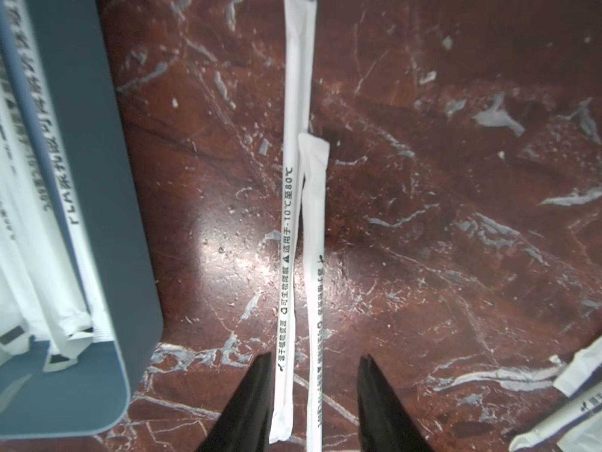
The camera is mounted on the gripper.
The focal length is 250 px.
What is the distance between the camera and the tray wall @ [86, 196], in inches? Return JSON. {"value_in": 3.8}
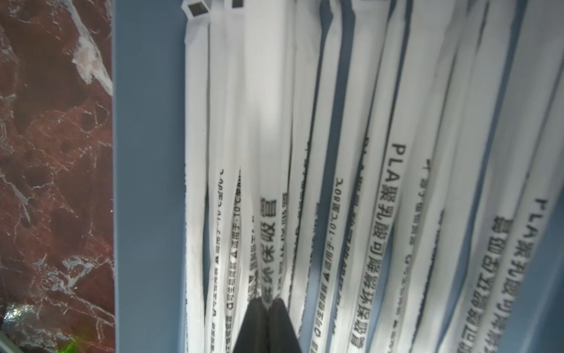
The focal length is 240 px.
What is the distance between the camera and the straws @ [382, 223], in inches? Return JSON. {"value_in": 4.2}
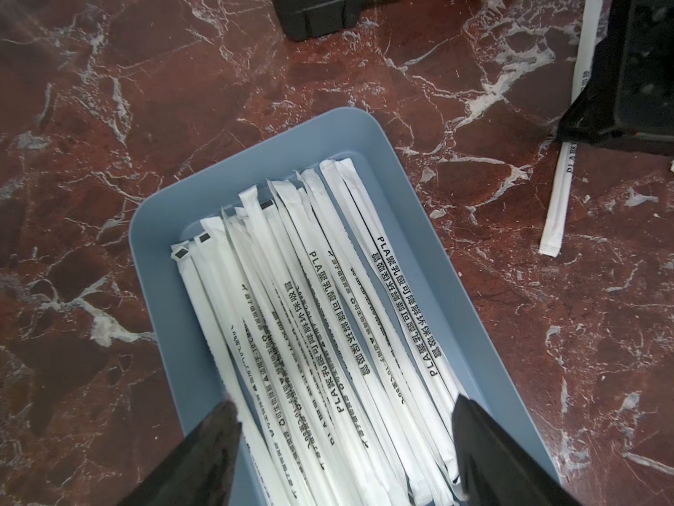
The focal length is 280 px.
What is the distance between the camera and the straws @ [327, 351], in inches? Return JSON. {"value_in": 7.9}
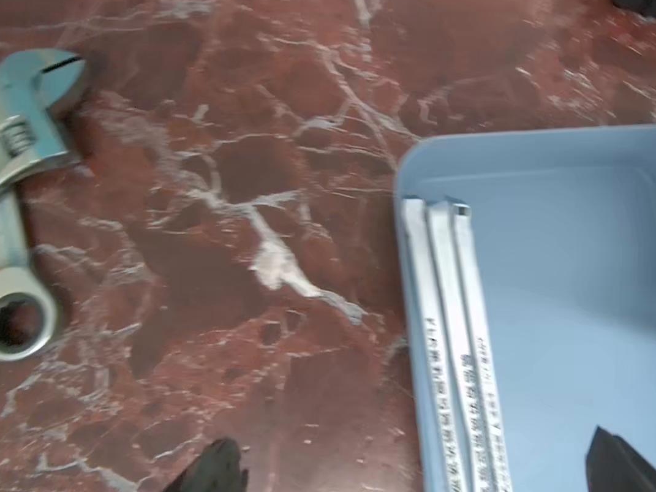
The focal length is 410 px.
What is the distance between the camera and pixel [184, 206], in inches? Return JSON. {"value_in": 9.6}
